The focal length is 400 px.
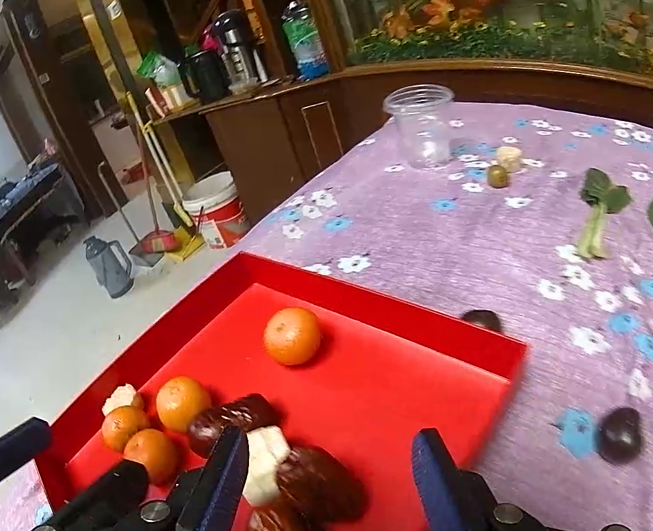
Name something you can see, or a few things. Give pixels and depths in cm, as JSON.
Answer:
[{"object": "cup", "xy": [421, 126], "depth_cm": 41.8}]

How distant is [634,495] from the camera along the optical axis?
121mm

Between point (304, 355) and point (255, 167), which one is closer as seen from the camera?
point (304, 355)

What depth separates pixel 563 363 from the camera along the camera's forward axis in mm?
197

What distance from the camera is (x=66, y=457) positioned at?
0.222 metres

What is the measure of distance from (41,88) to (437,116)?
368.6 cm

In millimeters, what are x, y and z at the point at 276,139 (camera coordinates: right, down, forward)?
(-195, -503, 1502)

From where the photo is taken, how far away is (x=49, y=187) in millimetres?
2970

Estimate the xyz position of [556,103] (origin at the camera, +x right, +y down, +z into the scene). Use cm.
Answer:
(69.2, -52.8, 99.5)

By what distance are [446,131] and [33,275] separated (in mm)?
3772

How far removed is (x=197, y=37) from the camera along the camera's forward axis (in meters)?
1.772

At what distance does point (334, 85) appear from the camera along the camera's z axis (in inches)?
54.39

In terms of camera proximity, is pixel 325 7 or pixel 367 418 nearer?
pixel 367 418

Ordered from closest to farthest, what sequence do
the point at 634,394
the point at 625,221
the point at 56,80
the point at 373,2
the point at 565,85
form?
the point at 634,394
the point at 625,221
the point at 565,85
the point at 373,2
the point at 56,80

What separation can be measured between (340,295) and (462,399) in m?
0.105

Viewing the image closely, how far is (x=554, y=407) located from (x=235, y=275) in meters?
0.256

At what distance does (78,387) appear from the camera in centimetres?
150.0

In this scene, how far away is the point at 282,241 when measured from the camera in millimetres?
381
